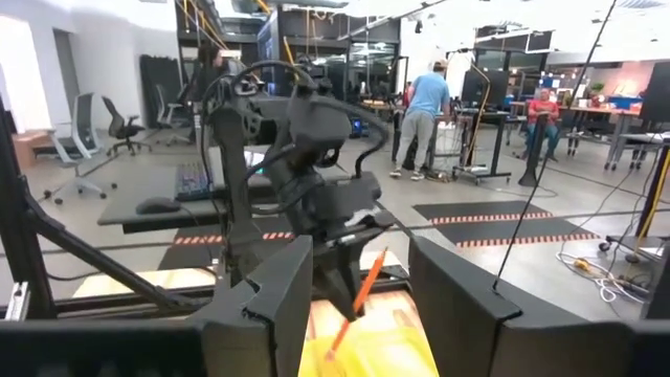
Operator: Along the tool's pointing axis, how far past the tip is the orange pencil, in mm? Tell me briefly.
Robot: Estimated 193 millimetres.
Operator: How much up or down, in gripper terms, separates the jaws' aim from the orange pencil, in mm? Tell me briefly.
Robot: 176 millimetres down relative to the gripper axis.
